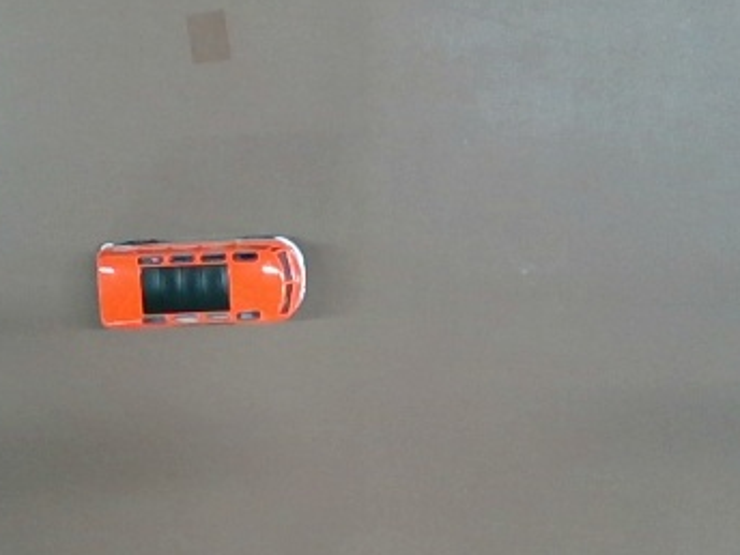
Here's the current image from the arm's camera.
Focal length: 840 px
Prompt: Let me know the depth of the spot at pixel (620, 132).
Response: 53.4cm

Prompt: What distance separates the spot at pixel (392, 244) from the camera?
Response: 53.1cm

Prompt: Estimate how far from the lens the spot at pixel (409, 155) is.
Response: 52.4cm

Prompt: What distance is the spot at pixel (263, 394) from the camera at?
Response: 53.7cm

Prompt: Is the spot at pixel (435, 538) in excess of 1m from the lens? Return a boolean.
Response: false

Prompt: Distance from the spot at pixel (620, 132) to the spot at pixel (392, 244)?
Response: 15.6cm

